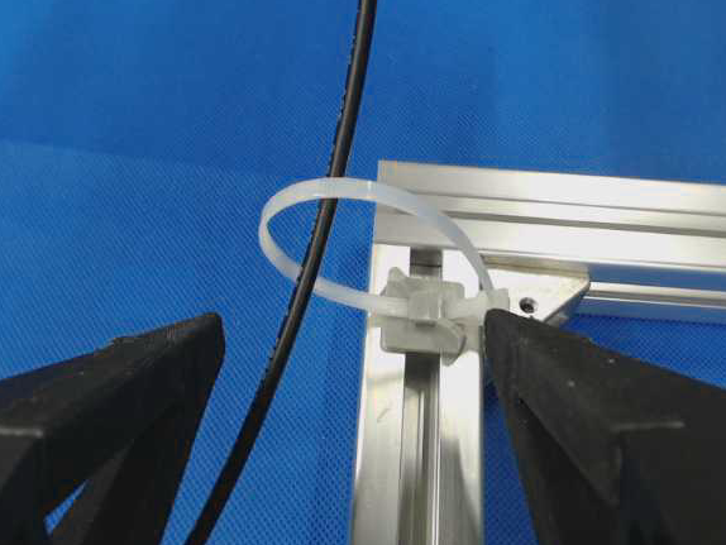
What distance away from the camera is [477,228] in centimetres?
20.9

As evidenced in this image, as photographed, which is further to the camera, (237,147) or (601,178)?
(237,147)

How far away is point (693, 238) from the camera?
207 millimetres

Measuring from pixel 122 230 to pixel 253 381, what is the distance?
62 mm

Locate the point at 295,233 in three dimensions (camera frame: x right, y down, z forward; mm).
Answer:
(-20, -11, 239)

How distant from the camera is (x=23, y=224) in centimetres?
24.0

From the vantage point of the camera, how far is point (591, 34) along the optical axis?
0.908 feet

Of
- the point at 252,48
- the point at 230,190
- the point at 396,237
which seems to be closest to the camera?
the point at 396,237

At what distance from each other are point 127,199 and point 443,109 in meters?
0.101

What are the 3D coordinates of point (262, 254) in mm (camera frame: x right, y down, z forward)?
(-29, -5, 235)

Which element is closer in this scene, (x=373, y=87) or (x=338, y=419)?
(x=338, y=419)

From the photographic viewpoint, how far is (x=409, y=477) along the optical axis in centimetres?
18.4

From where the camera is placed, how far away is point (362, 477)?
17.8 centimetres

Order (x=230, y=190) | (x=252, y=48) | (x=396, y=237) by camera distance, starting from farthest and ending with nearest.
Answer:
(x=252, y=48) > (x=230, y=190) > (x=396, y=237)

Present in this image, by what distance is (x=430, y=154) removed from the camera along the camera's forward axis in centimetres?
25.2

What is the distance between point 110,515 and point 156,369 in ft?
0.073

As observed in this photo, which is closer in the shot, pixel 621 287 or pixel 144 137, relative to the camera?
pixel 621 287

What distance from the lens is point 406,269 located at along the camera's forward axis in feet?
0.667

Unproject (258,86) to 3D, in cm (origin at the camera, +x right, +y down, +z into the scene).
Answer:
(-3.4, -6.0, 26.6)

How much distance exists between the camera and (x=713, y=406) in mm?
91

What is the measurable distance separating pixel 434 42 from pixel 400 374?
0.133 metres

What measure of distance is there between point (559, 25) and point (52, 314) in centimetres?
18.6

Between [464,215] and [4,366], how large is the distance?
128 mm
